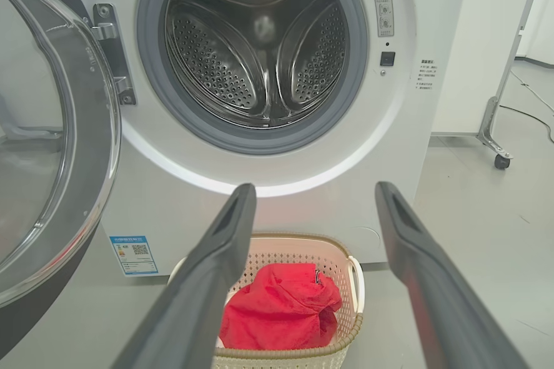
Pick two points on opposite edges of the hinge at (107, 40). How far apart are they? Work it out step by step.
Actual size ≈ 13.5 cm
Edges: (99, 4), (123, 104)
Size in pixels = √((123 − 99)² + (104 − 4)²) = 103 px
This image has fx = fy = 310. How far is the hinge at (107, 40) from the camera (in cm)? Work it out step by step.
Distance from the camera = focal length × actual size ÷ size in pixels = 310 × 13.5 ÷ 103 = 40.6 cm
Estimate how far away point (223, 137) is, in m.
0.495
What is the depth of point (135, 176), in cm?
49.4
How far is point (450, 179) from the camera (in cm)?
108.3
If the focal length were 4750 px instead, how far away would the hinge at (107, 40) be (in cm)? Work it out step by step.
Distance from the camera = focal length × actual size ÷ size in pixels = 4750 × 13.5 ÷ 103 = 622.6 cm
